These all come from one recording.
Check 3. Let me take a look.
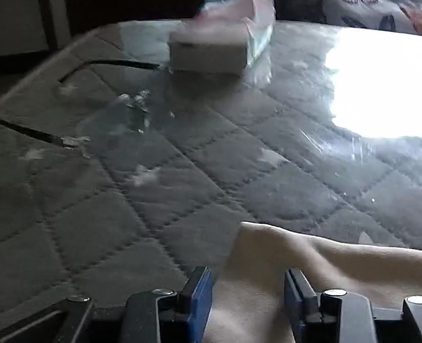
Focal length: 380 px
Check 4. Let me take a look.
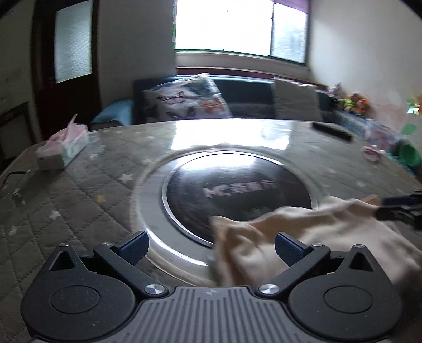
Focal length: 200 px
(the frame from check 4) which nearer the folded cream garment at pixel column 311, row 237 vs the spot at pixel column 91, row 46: The folded cream garment at pixel column 311, row 237.
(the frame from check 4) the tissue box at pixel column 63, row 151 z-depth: 297mm.
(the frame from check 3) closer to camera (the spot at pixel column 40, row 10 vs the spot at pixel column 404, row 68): The spot at pixel column 404, row 68.
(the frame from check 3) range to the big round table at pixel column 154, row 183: 250mm.
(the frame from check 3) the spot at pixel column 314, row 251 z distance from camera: 174mm.
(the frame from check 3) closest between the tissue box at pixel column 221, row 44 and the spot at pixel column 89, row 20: The tissue box at pixel column 221, row 44.
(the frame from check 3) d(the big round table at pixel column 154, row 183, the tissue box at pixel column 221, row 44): 186mm.
